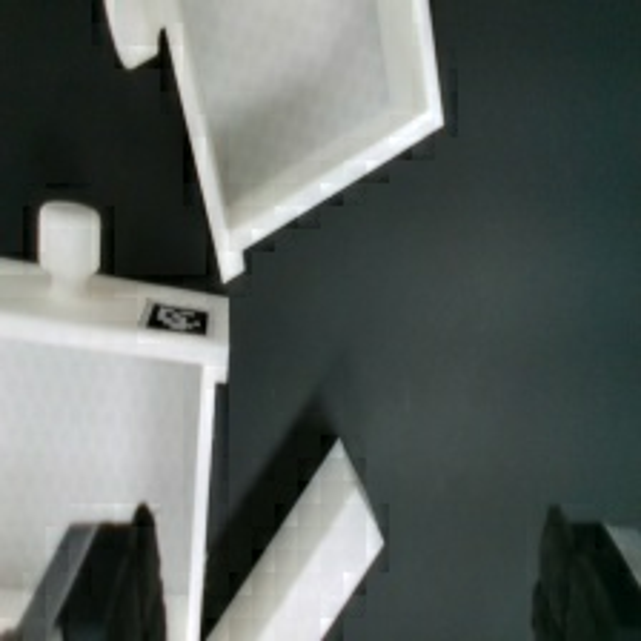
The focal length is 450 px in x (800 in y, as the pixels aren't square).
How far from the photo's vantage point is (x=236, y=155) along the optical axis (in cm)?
18.9

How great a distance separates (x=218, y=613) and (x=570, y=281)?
199mm

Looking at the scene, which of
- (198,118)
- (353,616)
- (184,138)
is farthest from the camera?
(353,616)

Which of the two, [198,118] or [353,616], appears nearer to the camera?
[198,118]

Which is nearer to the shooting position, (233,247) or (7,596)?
(233,247)

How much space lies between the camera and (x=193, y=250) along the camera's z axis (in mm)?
191

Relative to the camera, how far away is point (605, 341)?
24.4cm

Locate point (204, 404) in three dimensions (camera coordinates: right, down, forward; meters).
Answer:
(-0.042, 0.017, 0.157)

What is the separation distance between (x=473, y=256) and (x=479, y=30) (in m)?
0.06

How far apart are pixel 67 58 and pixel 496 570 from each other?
0.25 m

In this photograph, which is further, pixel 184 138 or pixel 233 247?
pixel 184 138

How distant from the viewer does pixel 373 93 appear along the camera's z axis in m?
0.20

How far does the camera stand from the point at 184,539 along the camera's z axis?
0.21 m

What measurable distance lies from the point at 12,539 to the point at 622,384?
30.3cm

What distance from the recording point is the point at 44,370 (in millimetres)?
184

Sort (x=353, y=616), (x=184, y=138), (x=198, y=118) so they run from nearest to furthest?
(x=198, y=118), (x=184, y=138), (x=353, y=616)

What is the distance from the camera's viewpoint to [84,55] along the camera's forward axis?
173 millimetres

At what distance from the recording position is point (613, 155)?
0.752ft

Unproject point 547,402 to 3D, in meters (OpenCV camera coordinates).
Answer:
(0.118, 0.026, 0.241)

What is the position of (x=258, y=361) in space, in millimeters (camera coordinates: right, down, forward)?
(-30, 12, 204)

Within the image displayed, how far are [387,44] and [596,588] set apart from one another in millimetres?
150

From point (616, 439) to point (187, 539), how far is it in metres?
0.23

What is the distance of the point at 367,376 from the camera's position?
0.22 m
